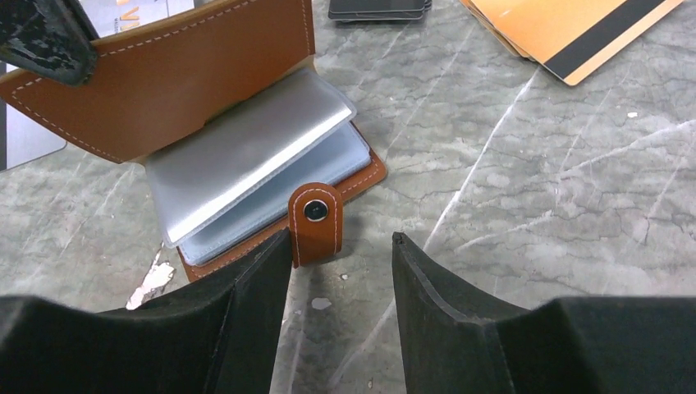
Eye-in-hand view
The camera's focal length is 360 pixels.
In the photo, does the orange card at [574, 34] appear to the left of the hand?
no
How much space is there between your fingertips and the snap strap at [316, 222]?
about 1.3 cm
What is the separation between the fingertips and the cover at [164, 74]?
about 8.9 cm
Checking: how far is the orange card at [574, 34] from my camera right now?
about 18.2 cm
